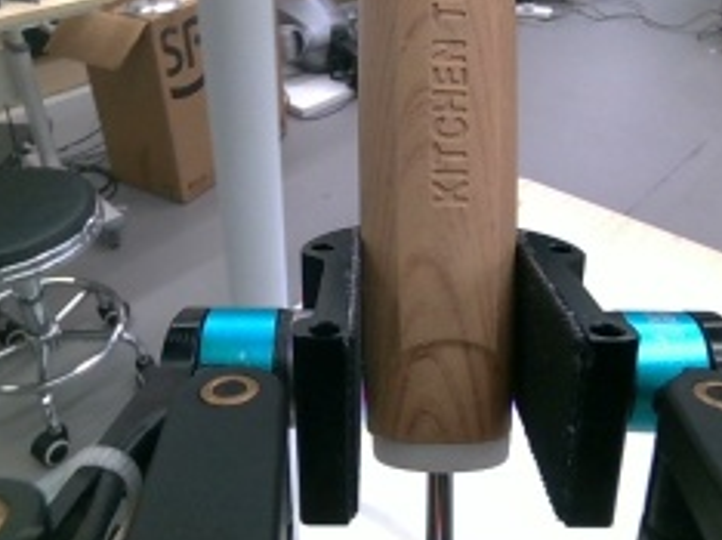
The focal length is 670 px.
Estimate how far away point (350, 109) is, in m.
2.529
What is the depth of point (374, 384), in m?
0.102
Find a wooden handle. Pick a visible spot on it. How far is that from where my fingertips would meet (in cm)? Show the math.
Where the fingertips would meet: pixel (430, 300), depth ≈ 11.4 cm
Wooden handle: pixel (439, 121), depth ≈ 9.6 cm
Ahead = object depth - fingertip depth = 9.6 - 11.4 = -1.8 cm
Right of the fingertips ≈ 0.0 cm
Down from the fingertips ≈ -2.7 cm
Total distance = sqrt(ahead^2 + right^2 + down^2) = sqrt((-1.8)^2 + 0.0^2 + (-2.7)^2) = 3.2 cm
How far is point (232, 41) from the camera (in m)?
0.190
